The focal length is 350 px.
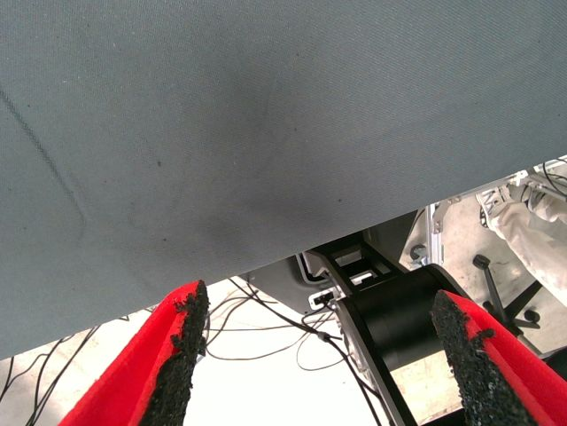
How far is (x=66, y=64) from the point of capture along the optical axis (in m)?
0.15

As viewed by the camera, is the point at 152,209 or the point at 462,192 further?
the point at 462,192

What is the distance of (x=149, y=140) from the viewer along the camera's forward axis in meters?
0.17

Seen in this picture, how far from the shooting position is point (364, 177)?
0.20 meters

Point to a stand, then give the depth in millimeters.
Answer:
[381,303], 486 millimeters

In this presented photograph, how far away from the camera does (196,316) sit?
8.7 cm

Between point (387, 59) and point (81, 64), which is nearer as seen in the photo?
point (81, 64)

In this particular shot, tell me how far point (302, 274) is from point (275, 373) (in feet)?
2.61

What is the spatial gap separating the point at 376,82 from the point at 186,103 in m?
0.10

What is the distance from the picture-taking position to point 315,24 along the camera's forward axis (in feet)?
0.53

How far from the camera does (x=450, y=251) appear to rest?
1.31 metres

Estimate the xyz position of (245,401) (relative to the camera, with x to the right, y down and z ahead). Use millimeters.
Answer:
(-196, 829, 1537)

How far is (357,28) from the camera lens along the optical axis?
16.5 cm

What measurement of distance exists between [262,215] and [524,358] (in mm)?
147

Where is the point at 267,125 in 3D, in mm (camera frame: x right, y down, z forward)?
(-11, -47, 176)

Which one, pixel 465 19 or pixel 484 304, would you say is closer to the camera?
pixel 465 19

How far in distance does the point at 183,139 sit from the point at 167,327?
11.6 centimetres

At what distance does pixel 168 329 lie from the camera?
0.08m
